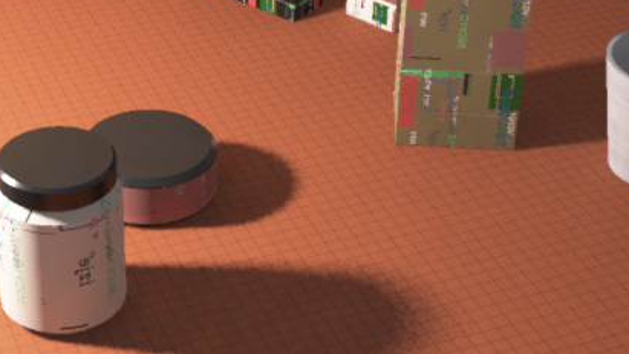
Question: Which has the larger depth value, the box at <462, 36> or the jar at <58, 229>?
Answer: the box

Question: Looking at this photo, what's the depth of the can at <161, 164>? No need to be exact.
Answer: 97 cm

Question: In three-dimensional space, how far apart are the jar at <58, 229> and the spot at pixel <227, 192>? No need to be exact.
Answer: 18 cm

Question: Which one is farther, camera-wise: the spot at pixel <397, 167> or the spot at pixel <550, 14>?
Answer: the spot at pixel <550, 14>

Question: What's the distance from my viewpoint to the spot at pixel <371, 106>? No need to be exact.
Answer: 111 cm

